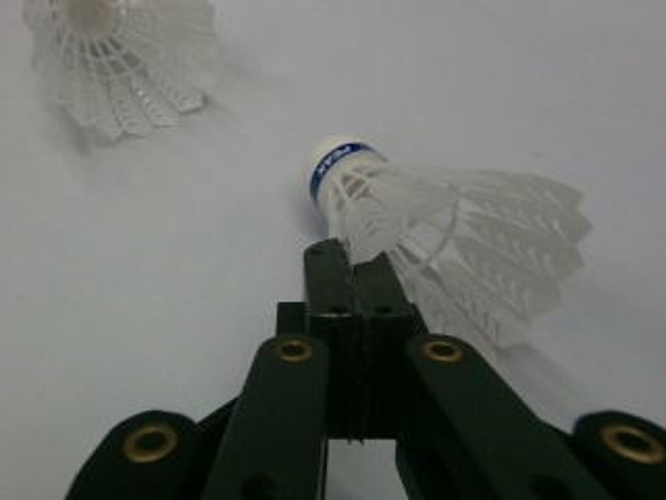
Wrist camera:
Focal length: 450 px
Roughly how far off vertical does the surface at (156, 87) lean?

Approximately 81 degrees.

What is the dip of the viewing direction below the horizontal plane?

Approximately 54 degrees.

